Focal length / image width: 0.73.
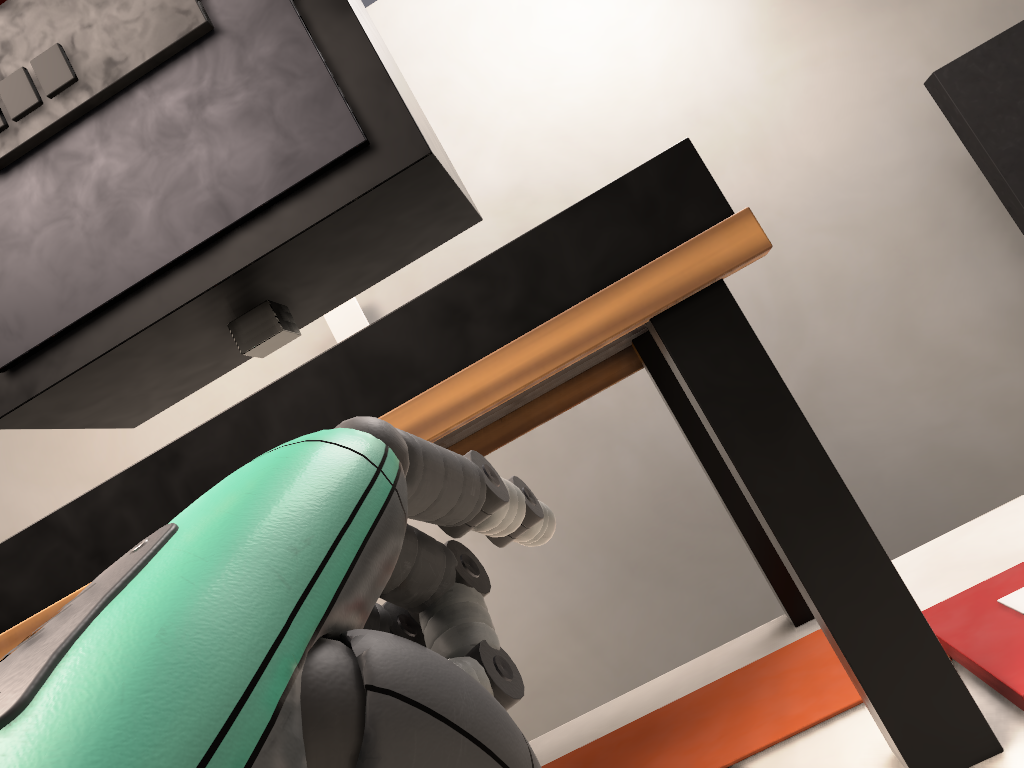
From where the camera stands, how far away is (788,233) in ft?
6.313

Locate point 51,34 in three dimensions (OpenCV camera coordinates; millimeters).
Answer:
(-580, -440, 954)

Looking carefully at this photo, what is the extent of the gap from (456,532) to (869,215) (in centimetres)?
199.0

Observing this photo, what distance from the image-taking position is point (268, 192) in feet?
2.991

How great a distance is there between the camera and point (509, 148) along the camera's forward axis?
6.743 ft

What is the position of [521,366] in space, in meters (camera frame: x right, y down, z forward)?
(0.008, -0.015, 0.649)

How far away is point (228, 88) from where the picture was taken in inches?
36.52

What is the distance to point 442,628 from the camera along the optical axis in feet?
0.553

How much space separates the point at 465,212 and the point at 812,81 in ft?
4.188

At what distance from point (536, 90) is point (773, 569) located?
147.1cm

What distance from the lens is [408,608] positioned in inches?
6.97

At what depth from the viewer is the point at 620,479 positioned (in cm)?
196.0

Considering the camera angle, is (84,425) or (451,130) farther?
(451,130)

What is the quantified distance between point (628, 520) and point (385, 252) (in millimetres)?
1115

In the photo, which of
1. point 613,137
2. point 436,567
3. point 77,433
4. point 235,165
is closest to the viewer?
point 436,567

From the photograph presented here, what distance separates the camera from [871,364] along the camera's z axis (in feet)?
6.152

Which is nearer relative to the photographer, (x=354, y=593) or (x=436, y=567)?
(x=354, y=593)

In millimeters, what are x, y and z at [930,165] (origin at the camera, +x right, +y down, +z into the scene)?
(1037, -541, 1877)

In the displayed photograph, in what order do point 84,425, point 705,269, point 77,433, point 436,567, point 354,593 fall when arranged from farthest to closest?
1. point 77,433
2. point 84,425
3. point 705,269
4. point 436,567
5. point 354,593

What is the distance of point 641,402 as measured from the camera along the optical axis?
77.24 inches

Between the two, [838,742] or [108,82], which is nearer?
[838,742]

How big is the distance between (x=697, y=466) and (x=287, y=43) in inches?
55.22

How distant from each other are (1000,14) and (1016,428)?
101.9 centimetres
